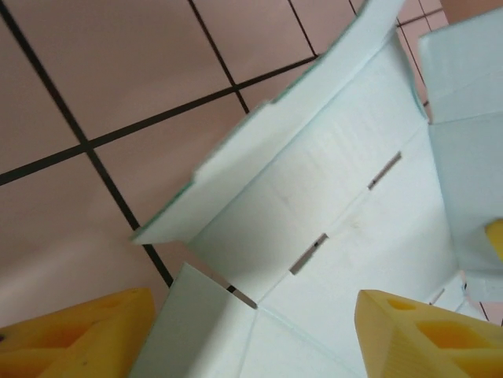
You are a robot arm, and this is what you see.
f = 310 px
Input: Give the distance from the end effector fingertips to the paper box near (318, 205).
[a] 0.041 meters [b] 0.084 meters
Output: a
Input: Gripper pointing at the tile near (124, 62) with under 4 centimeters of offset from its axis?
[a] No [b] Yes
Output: a
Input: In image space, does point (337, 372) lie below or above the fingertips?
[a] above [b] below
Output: b
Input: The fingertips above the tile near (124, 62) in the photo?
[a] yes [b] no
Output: b
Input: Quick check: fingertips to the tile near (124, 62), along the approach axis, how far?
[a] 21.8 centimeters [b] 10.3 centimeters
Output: b
